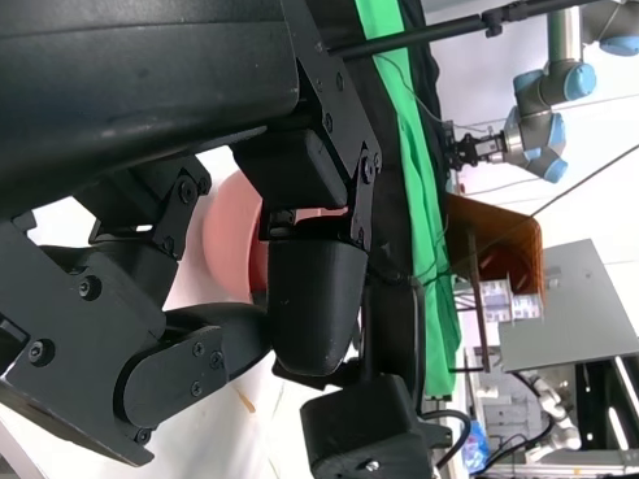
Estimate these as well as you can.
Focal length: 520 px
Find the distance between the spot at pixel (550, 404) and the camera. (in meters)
2.749 m
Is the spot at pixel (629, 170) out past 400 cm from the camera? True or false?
false
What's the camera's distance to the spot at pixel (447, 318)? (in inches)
45.3 in
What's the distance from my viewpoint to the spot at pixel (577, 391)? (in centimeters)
443.1 cm
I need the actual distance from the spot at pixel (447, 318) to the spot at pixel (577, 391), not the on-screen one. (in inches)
156.3 in
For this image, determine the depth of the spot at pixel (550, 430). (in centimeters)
268.4 cm
